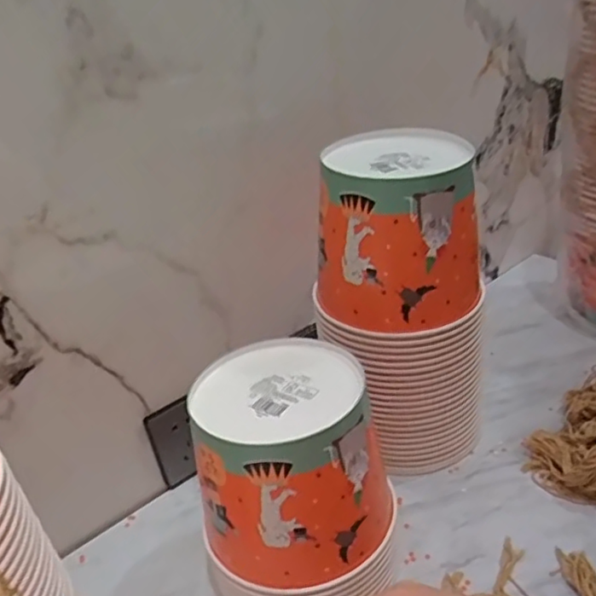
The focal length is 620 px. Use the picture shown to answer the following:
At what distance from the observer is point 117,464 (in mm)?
600

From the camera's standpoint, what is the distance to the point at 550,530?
52.4 centimetres

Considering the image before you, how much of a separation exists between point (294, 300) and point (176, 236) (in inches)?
7.61

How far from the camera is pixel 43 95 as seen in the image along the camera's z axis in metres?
0.48

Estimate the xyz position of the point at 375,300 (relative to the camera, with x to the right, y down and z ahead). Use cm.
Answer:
(6.7, 0.3, 53.1)

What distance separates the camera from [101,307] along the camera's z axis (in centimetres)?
54.7

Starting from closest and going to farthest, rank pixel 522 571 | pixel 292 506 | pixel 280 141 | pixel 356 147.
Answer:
pixel 292 506 → pixel 522 571 → pixel 356 147 → pixel 280 141

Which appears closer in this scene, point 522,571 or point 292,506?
point 292,506

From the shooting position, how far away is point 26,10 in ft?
1.50

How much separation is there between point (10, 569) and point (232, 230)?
16.63 inches

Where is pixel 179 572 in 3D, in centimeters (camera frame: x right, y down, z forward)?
(-10.7, 24.8, 54.4)

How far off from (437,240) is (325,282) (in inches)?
4.42

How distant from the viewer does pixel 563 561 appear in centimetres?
49.0

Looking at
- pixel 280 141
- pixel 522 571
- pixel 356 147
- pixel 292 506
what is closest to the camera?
pixel 292 506

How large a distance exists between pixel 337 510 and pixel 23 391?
27.9 cm

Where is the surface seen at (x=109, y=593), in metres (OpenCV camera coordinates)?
(-0.166, 0.260, 0.532)

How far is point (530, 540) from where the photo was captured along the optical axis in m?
0.52

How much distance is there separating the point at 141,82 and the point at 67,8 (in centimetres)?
6.9

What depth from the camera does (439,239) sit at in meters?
0.51

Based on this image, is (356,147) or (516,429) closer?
(356,147)

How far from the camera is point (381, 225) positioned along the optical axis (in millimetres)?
501

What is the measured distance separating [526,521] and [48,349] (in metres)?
0.44
